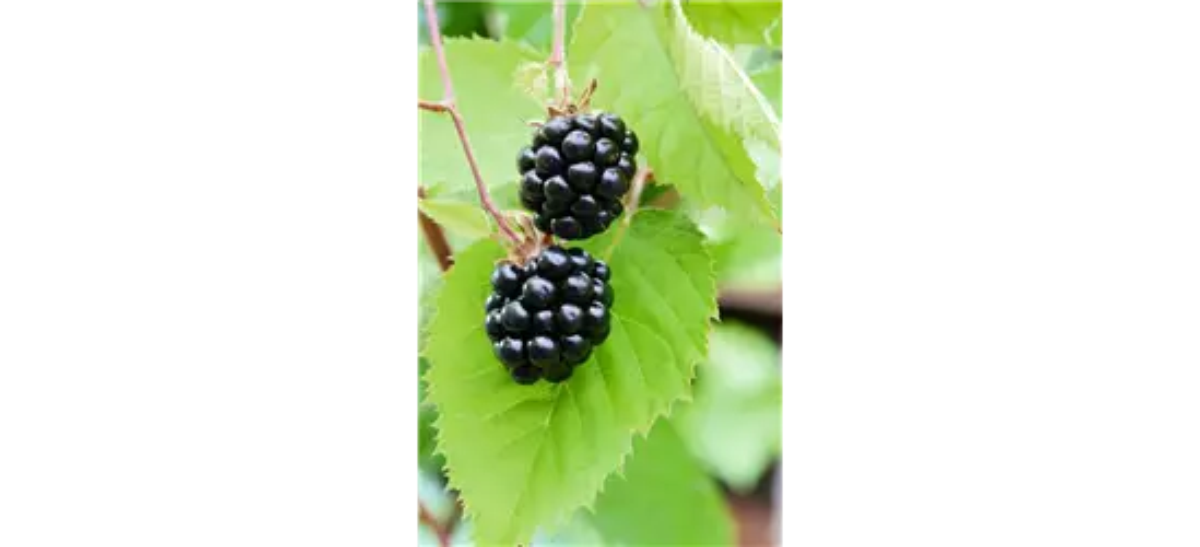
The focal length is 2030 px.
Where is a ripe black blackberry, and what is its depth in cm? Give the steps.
Position in the image: (547, 313)
Endpoints: (508, 368), (591, 257)
Size in the image = √((591 − 508)² + (368 − 257)²) = 139 px
Actual size ≈ 2.5 cm
Distance from the camera = focal length × actual size ÷ size in the image = 2030 × 2.5 ÷ 139 = 36.5 cm
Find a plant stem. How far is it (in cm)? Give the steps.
Position in the image: (630, 206)
Endpoints: (606, 259), (648, 167)
Size in the image = √((648 − 606)² + (259 − 167)²) = 101 px
Actual size ≈ 1.9 cm
Distance from the camera = focal length × actual size ÷ size in the image = 2030 × 1.9 ÷ 101 = 38.2 cm
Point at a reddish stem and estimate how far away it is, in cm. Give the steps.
Position in the image: (433, 237)
Endpoints: (418, 184), (449, 268)
Size in the image = √((449 − 418)² + (268 − 184)²) = 90 px
Actual size ≈ 1.7 cm
Distance from the camera = focal length × actual size ÷ size in the image = 2030 × 1.7 ÷ 90 = 38.3 cm
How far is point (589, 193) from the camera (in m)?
0.36
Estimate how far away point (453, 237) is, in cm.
38.3
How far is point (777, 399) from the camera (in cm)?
39.3
